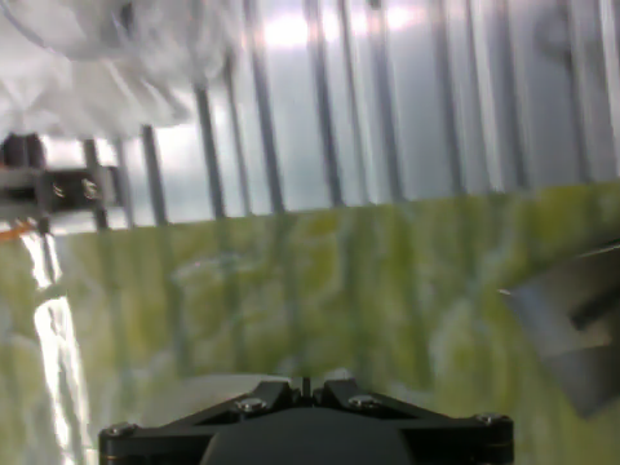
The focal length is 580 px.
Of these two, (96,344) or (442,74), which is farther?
(96,344)

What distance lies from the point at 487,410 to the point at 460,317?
0.210 feet

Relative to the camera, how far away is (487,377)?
15.01 inches

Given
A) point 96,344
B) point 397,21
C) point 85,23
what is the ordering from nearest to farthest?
point 85,23 → point 397,21 → point 96,344

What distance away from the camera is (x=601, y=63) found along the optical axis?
1.191 feet

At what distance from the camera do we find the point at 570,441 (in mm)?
381

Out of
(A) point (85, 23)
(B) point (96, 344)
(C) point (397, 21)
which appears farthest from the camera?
(B) point (96, 344)

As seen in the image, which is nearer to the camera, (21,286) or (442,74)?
(442,74)

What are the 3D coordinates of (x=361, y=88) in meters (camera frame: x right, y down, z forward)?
(0.033, -0.093, 0.375)

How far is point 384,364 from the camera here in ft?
1.265

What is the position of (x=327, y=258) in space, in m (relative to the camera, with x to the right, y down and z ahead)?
(0.011, 0.017, 0.382)

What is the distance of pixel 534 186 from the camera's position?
0.371 metres

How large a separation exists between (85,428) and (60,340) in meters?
0.063

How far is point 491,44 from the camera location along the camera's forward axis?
367mm

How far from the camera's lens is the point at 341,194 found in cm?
38.0

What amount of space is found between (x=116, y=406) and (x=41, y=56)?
0.231 metres

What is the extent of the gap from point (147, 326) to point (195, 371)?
44 millimetres

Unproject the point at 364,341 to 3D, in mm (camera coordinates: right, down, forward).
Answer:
(36, 72, 385)

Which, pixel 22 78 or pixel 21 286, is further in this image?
pixel 21 286

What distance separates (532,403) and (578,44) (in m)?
0.230

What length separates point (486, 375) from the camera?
0.381 metres

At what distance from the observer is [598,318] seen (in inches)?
14.49

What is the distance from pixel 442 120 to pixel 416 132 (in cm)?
1.8
